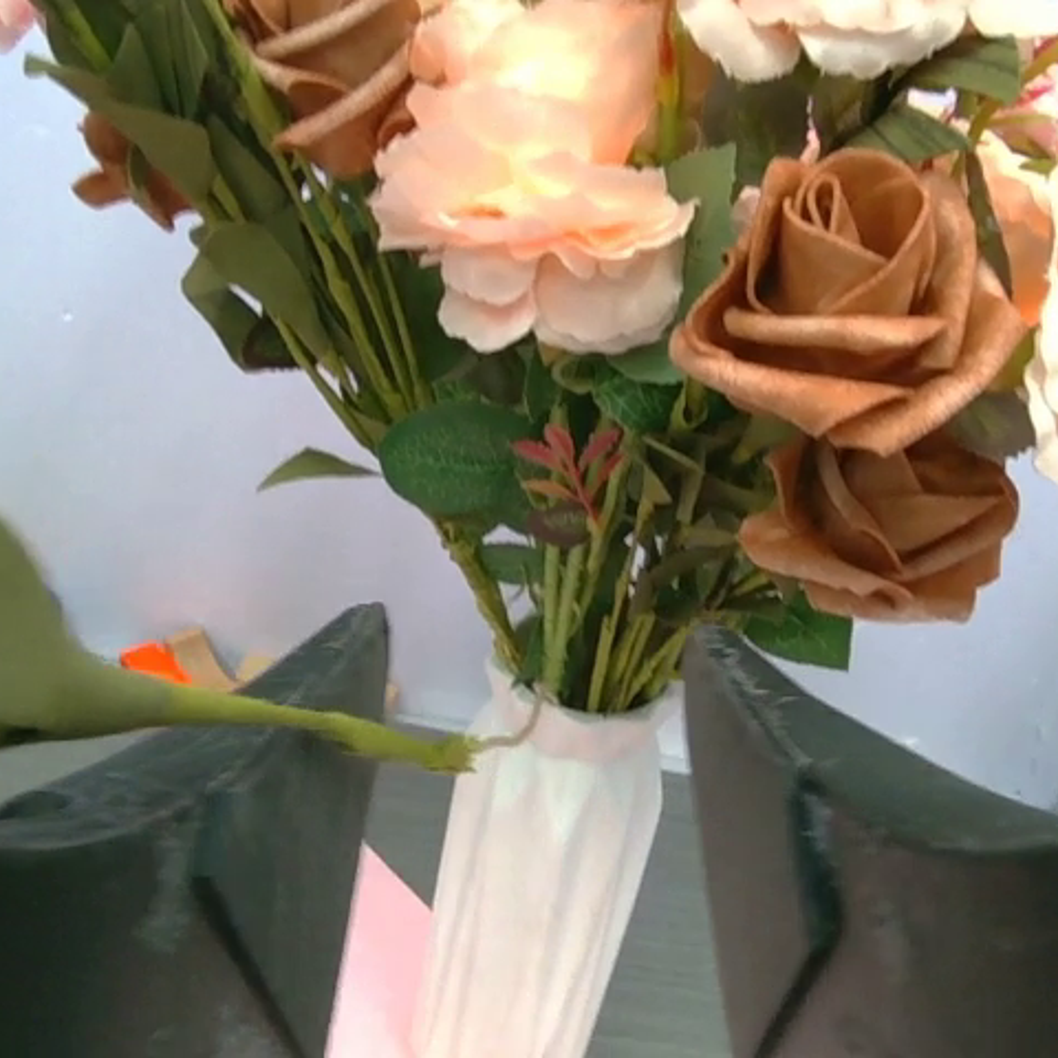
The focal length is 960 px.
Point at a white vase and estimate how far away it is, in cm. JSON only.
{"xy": [554, 816], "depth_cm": 32.6}
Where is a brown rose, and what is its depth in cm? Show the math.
Position in the image: (851, 329)
Endpoints: (743, 235), (992, 376)
Span in pixels = √((992 − 743)² + (376 − 235)²) = 286 px
True span ≈ 4.1 cm
Distance from the camera = focal length × true span ÷ span in pixels = 960 × 4.1 ÷ 286 = 13.8 cm
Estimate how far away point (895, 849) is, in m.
0.063
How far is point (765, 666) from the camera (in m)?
0.120
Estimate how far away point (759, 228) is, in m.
0.133
